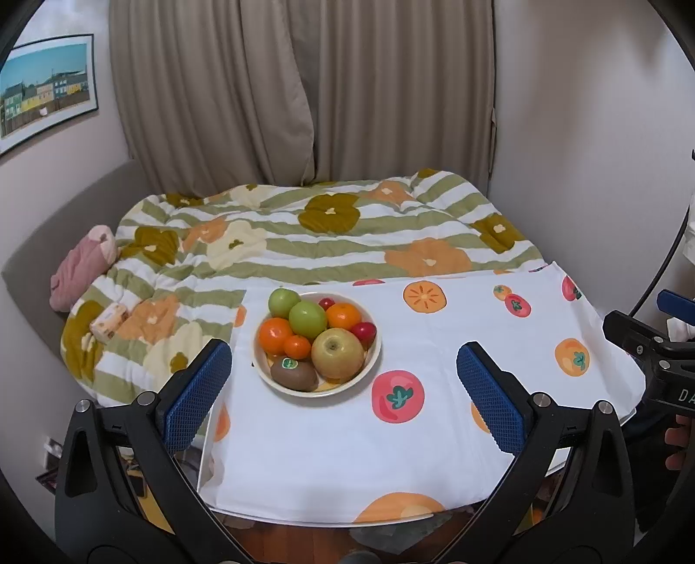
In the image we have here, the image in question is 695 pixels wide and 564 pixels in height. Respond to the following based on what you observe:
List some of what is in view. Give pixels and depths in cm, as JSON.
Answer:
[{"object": "bed", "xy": [304, 234], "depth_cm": 100.3}, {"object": "white cloth", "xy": [347, 425], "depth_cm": 30.6}, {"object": "kiwi", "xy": [294, 374], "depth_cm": 32.9}, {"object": "yellow apple", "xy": [337, 354], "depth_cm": 33.2}, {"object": "bowl", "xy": [370, 360], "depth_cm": 35.3}]

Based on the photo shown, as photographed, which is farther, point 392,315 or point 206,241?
point 206,241

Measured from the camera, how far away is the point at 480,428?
27.7 centimetres

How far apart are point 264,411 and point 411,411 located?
0.202 meters

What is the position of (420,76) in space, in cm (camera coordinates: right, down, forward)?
(38.4, -97.3, 108.1)

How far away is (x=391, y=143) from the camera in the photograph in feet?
4.297

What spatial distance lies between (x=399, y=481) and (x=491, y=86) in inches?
64.52

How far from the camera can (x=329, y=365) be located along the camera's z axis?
331mm

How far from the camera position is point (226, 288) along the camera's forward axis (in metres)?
0.812

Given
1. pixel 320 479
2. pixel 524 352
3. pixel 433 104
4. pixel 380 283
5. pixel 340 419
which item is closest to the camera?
pixel 320 479

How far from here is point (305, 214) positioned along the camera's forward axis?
1090mm

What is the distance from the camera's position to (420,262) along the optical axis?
83.2 centimetres

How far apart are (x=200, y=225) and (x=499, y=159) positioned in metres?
1.595

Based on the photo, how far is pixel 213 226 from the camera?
105.0 centimetres

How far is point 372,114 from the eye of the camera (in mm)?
1231

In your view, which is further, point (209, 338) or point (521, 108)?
point (521, 108)

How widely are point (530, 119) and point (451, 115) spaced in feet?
1.509

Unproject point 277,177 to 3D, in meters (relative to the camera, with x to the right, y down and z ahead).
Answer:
(-0.353, -0.463, 1.314)
